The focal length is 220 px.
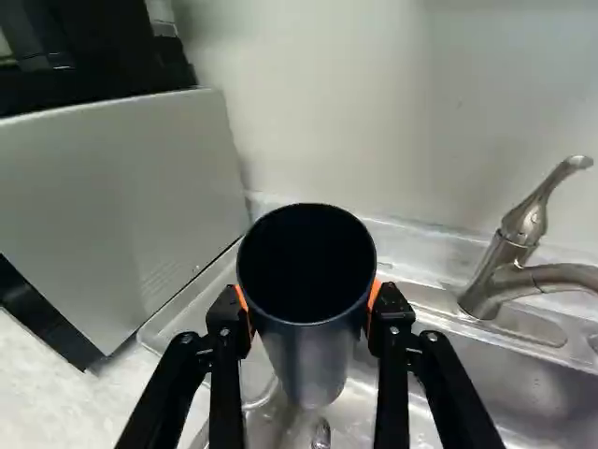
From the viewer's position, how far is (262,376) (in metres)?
0.297

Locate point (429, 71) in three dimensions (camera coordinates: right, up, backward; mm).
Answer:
(175, 234, -319)

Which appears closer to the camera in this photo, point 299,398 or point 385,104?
point 299,398

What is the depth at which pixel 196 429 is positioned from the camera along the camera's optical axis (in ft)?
0.840

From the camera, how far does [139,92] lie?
295 mm

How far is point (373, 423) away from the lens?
1.376 feet

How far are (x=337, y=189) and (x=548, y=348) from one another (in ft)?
1.403

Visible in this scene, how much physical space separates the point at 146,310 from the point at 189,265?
3.59 inches

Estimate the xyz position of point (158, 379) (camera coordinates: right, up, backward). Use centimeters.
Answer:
(-6.7, -6.5, -9.9)

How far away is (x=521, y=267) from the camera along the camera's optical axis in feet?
0.883

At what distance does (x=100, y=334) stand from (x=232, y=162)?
1.104 feet

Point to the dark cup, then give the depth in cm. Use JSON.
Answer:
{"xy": [313, 361], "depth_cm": 11.7}

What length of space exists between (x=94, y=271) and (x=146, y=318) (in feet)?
0.380

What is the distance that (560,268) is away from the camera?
0.713ft

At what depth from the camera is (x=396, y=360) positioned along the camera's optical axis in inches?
4.17

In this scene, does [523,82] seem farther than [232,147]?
No

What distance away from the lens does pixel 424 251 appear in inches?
17.47

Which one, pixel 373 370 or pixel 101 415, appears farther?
pixel 373 370
